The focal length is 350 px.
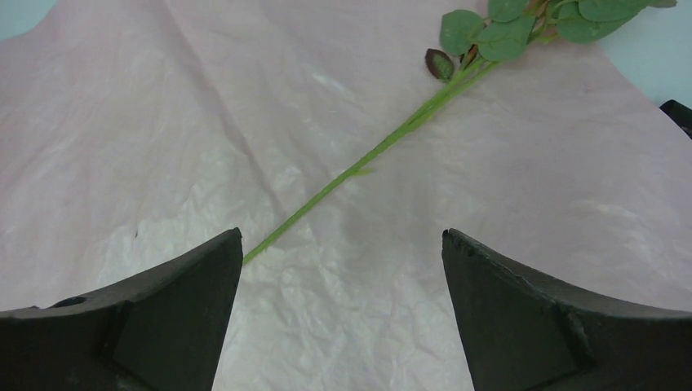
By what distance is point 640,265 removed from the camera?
0.232 meters

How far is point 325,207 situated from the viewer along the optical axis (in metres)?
0.258

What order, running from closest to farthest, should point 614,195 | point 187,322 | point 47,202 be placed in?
point 187,322 → point 614,195 → point 47,202

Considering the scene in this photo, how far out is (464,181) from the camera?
10.02 inches

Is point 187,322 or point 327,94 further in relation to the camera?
point 327,94

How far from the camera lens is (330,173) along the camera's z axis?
260 millimetres

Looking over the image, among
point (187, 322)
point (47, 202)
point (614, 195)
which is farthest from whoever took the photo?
point (47, 202)

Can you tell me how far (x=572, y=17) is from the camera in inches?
8.73

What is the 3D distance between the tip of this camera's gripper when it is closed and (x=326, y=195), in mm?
111

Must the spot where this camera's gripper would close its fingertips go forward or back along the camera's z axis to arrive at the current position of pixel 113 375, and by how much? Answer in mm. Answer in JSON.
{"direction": "back", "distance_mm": 83}

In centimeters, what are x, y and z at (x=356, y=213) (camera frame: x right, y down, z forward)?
(0.9, 1.2, 25.7)

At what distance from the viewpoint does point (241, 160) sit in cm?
26.3

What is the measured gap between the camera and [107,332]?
0.212 ft

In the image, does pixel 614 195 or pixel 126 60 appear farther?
pixel 126 60

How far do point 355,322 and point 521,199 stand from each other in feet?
0.482

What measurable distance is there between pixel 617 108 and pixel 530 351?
25.2 cm

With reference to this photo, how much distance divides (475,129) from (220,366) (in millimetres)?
252

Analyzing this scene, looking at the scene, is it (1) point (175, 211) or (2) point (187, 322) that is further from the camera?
(1) point (175, 211)

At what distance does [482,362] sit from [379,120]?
19.0 centimetres

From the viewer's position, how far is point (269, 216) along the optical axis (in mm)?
259

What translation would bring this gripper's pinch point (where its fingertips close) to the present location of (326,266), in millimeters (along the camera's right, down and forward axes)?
(-11, 34, 105)

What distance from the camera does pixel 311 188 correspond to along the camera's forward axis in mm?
260

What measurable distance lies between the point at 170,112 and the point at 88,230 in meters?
0.108

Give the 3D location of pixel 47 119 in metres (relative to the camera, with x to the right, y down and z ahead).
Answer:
(-0.232, -0.061, 0.273)

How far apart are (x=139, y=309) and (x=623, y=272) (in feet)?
0.920

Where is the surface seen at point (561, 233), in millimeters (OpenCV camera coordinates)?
(151, 25, 243)

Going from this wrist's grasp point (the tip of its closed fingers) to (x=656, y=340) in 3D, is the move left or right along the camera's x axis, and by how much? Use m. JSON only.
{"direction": "right", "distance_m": 0.044}
